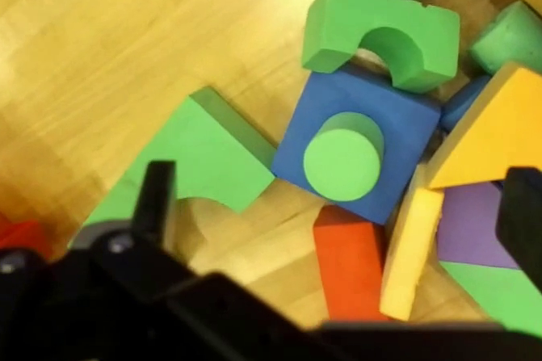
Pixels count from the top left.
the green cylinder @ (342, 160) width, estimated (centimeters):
4
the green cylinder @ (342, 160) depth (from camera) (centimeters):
30
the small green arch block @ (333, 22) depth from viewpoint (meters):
0.30
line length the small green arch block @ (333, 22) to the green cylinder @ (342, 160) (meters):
0.07
